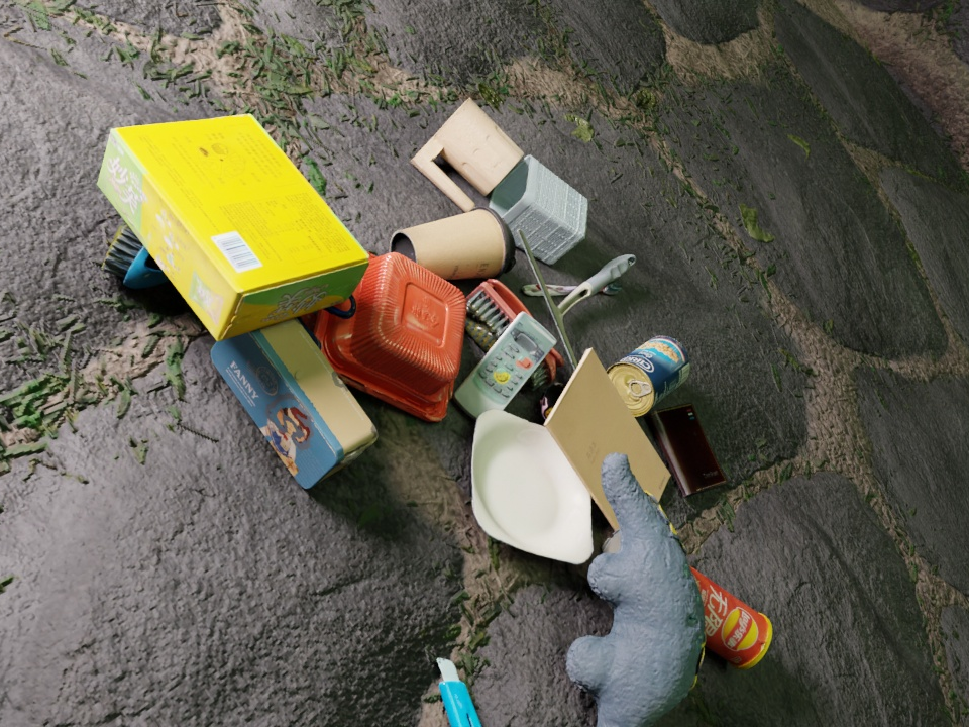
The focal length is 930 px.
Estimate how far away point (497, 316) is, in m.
1.091
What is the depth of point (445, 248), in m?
1.074
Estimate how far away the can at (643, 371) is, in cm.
122.7
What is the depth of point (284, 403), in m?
0.858
